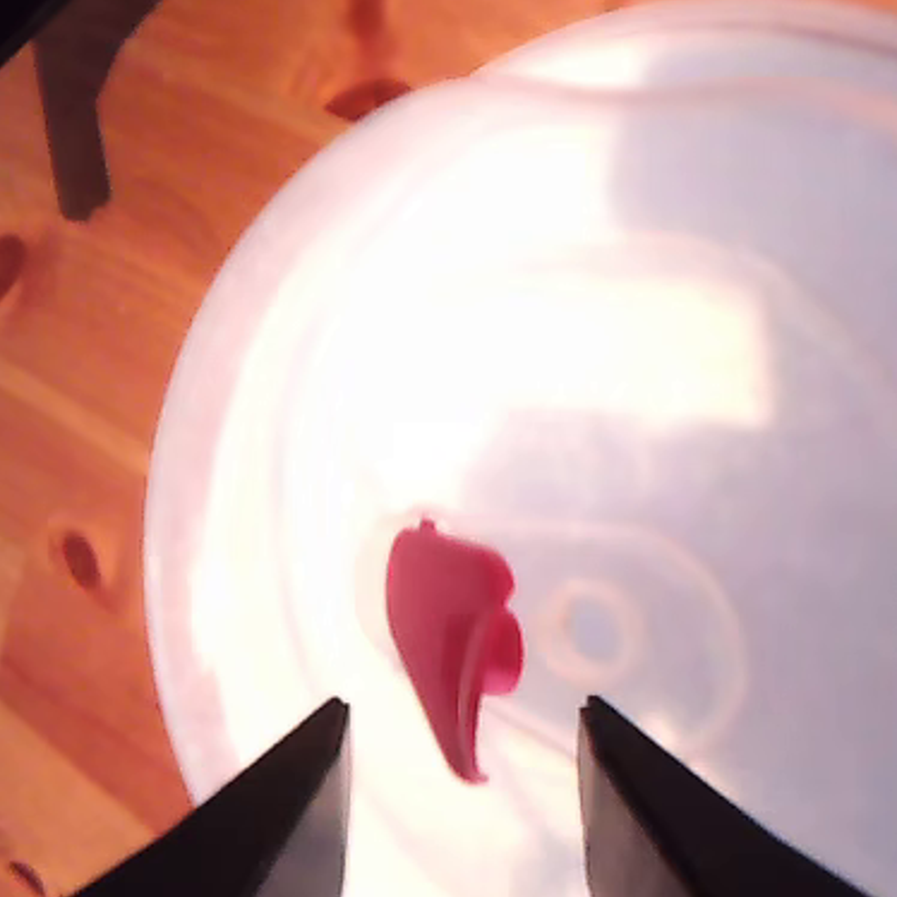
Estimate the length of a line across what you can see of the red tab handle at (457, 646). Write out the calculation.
Actual size ≈ 5.2 cm
Edges: (441, 531), (477, 782)
Size in the image = √((477 − 441)² + (782 − 531)²) = 254 px
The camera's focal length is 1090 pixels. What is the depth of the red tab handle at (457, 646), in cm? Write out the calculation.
Distance from the camera = focal length × actual size / size in the image = 1090 × 5.2 / 254 = 22.3 cm
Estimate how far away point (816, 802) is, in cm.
19.4
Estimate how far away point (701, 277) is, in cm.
19.4
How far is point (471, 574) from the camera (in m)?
0.221
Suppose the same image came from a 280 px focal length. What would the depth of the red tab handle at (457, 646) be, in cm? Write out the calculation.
Distance from the camera = focal length × actual size / size in the image = 280 × 5.2 / 254 = 5.7 cm
